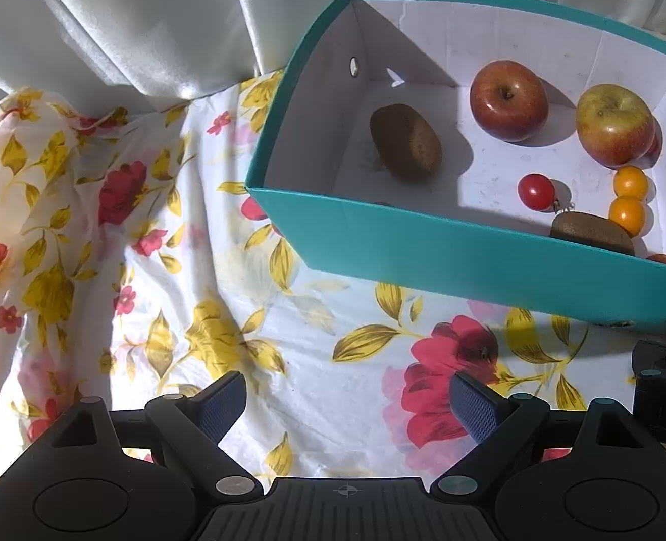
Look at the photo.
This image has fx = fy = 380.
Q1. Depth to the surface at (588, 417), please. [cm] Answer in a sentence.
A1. Relative to the camera, the surface at (588, 417) sits at a depth of 7.4 centimeters.

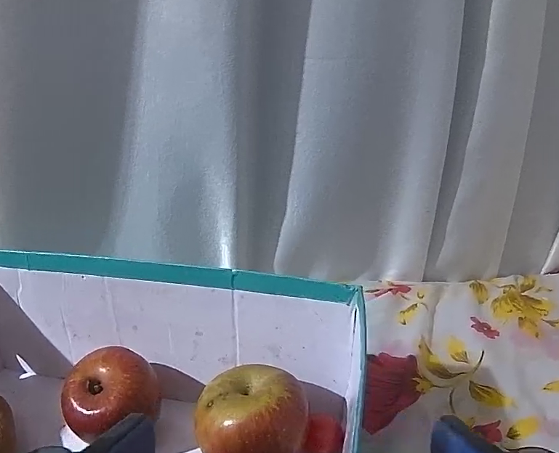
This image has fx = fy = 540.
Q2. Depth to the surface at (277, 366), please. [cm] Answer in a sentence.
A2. Relative to the camera, the surface at (277, 366) sits at a depth of 34.4 centimeters.

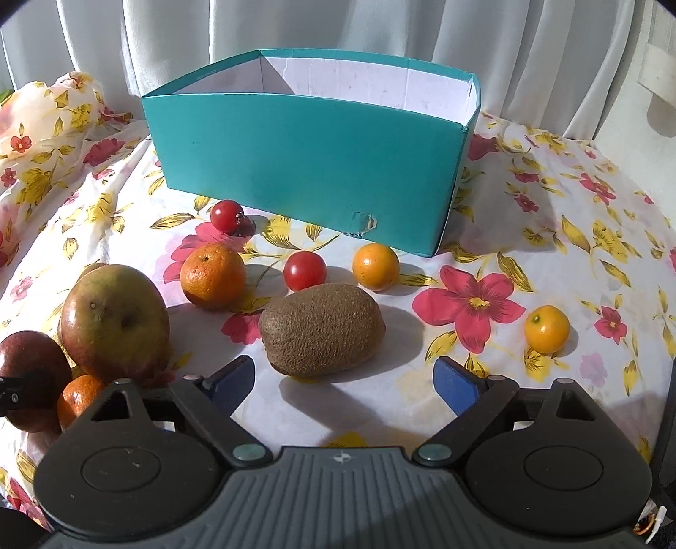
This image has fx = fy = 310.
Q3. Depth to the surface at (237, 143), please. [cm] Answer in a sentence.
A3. Relative to the camera, the surface at (237, 143) sits at a depth of 21.9 centimeters.

